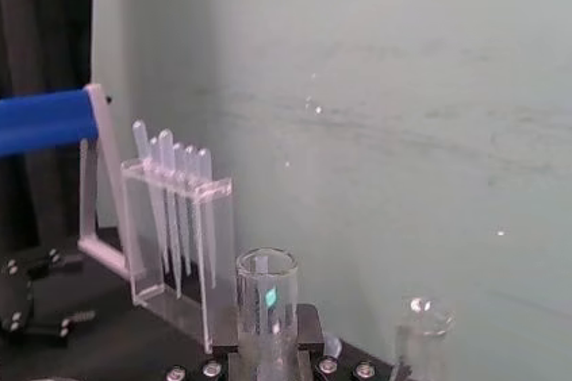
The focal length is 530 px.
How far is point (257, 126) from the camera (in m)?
1.07
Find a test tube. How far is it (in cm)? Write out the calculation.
Position in the image: (277, 356)
Edge pixels: (238, 340), (296, 338)
Size in pixels = sqrt((296 - 238)**2 + (340 - 338)**2) = 58 px
True size ~ 1.6 cm
Distance from the camera = focal length * true size / size in pixels = 530 * 1.6 / 58 = 14.6 cm
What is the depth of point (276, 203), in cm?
106.4
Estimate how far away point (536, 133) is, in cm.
65.6
